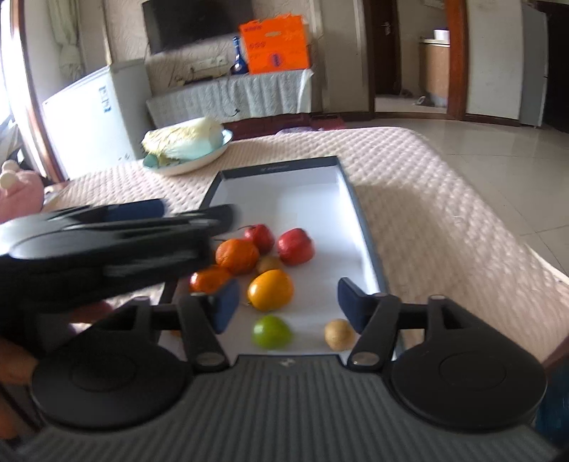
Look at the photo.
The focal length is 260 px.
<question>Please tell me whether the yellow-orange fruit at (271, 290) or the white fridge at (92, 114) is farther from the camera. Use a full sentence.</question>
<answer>Of the yellow-orange fruit at (271, 290) and the white fridge at (92, 114), the camera is farther from the white fridge.</answer>
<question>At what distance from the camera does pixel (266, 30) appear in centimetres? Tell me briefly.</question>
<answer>The distance from the camera to pixel (266, 30) is 135 centimeters.</answer>
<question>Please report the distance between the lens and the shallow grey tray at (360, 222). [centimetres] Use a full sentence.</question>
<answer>Seen from the camera, the shallow grey tray at (360, 222) lies at a depth of 25 centimeters.</answer>
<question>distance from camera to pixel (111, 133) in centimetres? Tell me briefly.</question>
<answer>From the lens, pixel (111, 133) is about 155 centimeters away.</answer>
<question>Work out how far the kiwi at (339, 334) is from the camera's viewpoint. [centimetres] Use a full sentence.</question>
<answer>As far as I can tell, the kiwi at (339, 334) is 17 centimeters from the camera.</answer>
